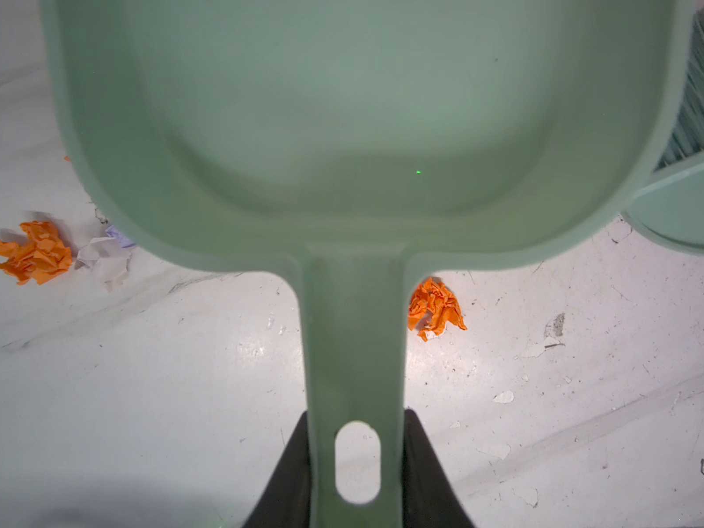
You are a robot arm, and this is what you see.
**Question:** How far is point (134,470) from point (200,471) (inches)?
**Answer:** Around 1.8 in, point to point.

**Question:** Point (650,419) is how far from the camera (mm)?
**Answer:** The camera is 262 mm from point (650,419).

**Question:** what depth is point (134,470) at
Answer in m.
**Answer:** Approximately 0.223 m.

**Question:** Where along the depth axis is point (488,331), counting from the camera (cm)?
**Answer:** About 23.1 cm.

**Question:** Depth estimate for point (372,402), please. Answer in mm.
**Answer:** 71 mm, roughly.

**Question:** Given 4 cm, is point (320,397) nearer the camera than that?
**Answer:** no

